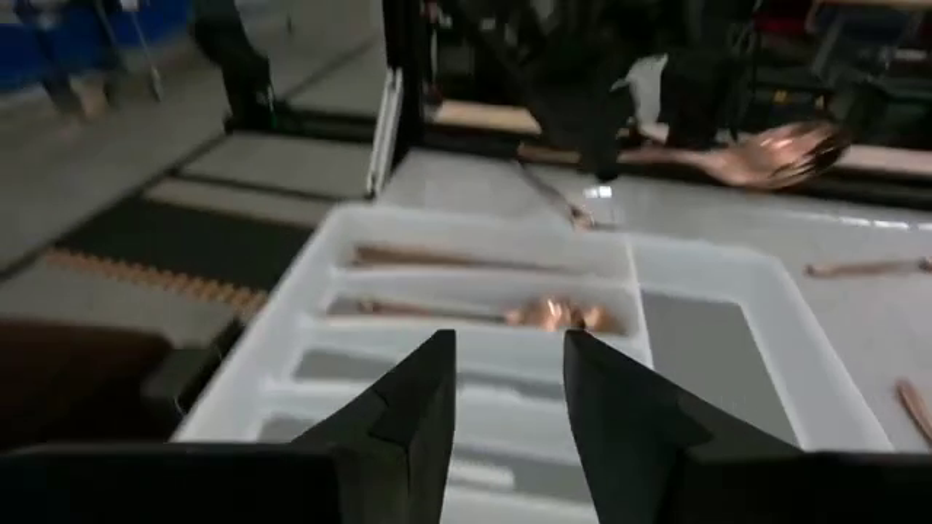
In your own frame, how far and which ways do you need to move to touch the slim copper handle at pixel [910, 399]? Measure in inches.
right: 12.3 inches / down: 6.1 inches / forward: 7.4 inches

Approach-axis distance from fingertips to the spoon at pixel [548, 313], please. Measure in inches.
8.8 inches

State the lateral offset of the spoon at pixel [548, 313] with respect to the gripper tips. Measure in inches.
right: 2.0 inches

